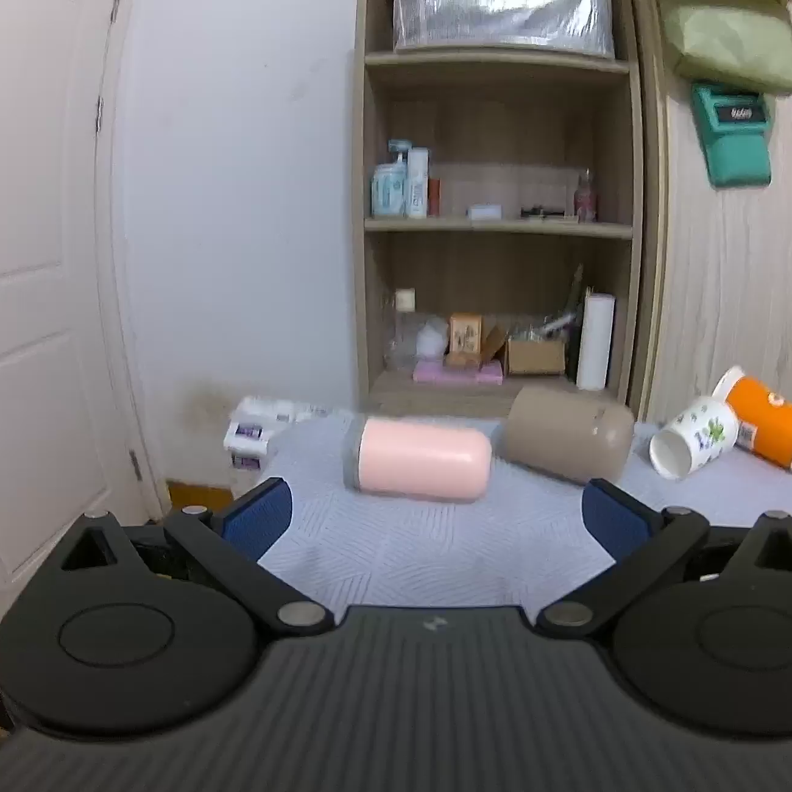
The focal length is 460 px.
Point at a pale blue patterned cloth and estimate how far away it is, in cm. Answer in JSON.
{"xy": [427, 549], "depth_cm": 30.5}
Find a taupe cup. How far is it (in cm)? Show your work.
Position in the image: (570, 440)
Edge pixels: (553, 477), (580, 390)
Span in pixels = √((580 - 553)² + (477 - 390)²) = 91 px
True span ≈ 7.9 cm
Depth = focal length · true span / span in pixels = 460 · 7.9 / 91 = 39.9 cm
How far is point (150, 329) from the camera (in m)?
1.190
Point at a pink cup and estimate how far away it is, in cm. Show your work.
Position in the image: (418, 459)
Edge pixels: (358, 454), (490, 467)
Span in pixels = √((490 - 358)² + (467 - 454)²) = 133 px
True span ≈ 10.4 cm
Depth = focal length · true span / span in pixels = 460 · 10.4 / 133 = 36.0 cm
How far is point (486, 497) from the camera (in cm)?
36.7
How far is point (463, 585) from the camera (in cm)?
27.0
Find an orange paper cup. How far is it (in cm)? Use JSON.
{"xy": [769, 421], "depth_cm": 38.8}
